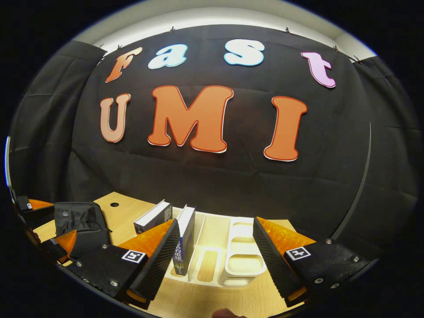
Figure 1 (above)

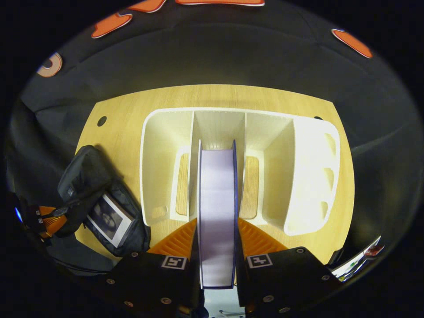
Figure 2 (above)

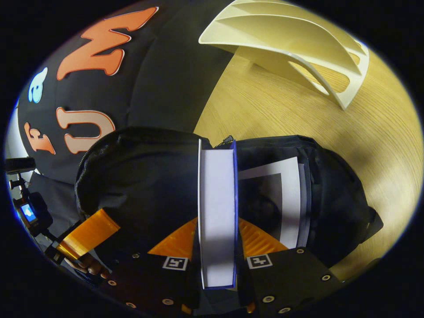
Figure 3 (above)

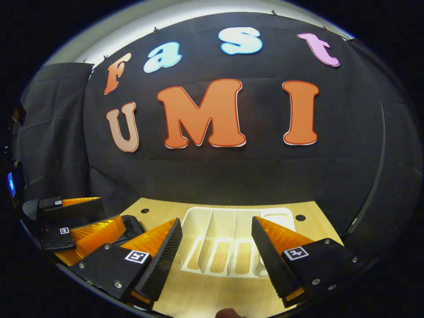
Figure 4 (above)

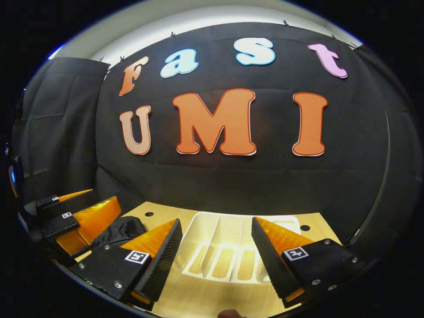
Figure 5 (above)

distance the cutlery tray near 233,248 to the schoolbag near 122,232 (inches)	17.0
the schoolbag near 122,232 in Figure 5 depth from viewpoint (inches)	15.7
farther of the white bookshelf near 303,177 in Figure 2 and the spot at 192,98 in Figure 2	spot at 192,98 in Figure 2
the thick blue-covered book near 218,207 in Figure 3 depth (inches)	4.7
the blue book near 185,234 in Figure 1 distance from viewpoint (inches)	11.6
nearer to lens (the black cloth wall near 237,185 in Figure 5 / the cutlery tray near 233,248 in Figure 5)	cutlery tray
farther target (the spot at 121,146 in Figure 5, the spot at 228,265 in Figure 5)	spot at 121,146 in Figure 5
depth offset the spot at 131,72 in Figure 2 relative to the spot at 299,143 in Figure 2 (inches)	5.5
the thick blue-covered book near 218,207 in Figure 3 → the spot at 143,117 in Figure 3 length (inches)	21.3
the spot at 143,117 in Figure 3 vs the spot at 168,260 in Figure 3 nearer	spot at 168,260 in Figure 3
